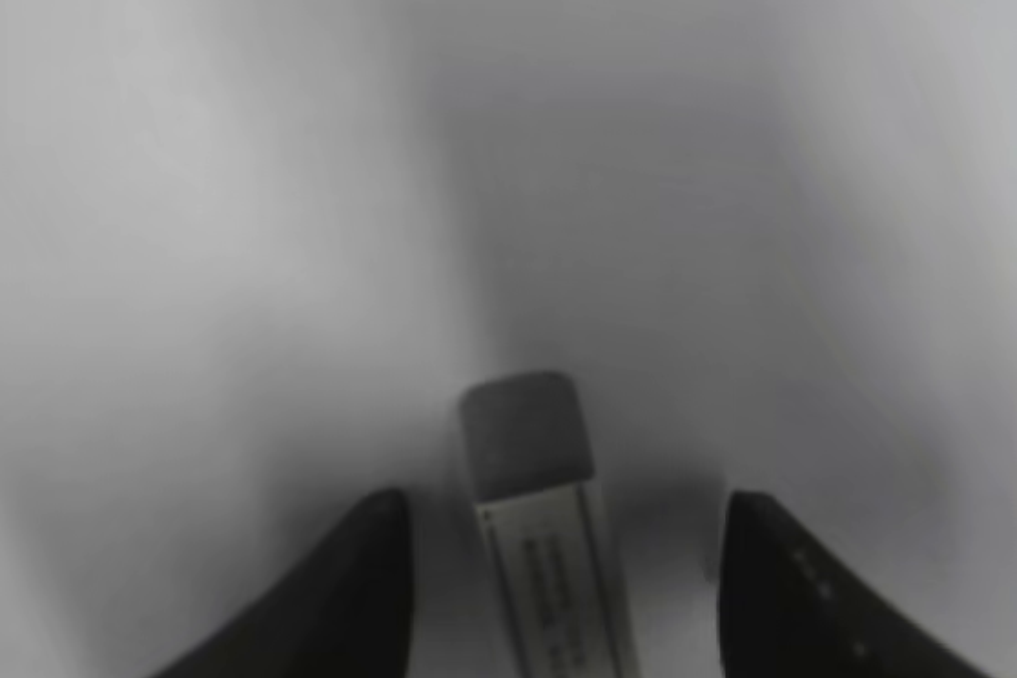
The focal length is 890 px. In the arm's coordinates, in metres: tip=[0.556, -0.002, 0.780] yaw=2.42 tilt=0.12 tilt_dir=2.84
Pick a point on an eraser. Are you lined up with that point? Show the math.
Eraser: pixel (553, 587)
Where the gripper would land: (563, 581)
Error right in the picture ≈ -0.002 m
Error up in the picture ≈ 0.001 m
Picture right, in the arm's axes = (cos(yaw), sin(yaw)) = (cos(2.42), sin(2.42)) = (-0.751, 0.661)
Picture up, in the arm's axes = (-sin(yaw), cos(yaw)) = (-0.661, -0.751)
Move = error right · picture right + error up · picture up = -0.002 · (-0.751, 0.661) + 0.001 · (-0.661, -0.751) = (0.001, -0.002) m
Goal = tip + move = (0.556, -0.002) + (0.001, -0.002) = (0.557, -0.004) m
Length of the move = √(0.001² + (-0.002)²) = 0.002 m
Lined up (within 0.02 m)? 0.002 < 0.02, so yes
